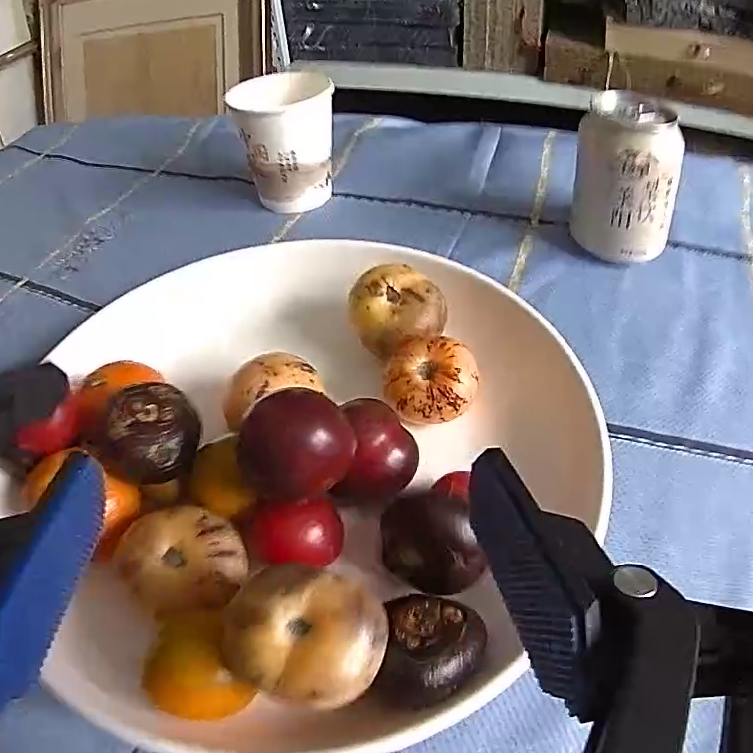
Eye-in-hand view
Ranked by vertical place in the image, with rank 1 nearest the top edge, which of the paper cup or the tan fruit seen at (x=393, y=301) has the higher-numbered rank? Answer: the tan fruit
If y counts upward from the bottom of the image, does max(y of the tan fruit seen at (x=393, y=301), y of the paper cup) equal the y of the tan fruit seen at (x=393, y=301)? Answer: no
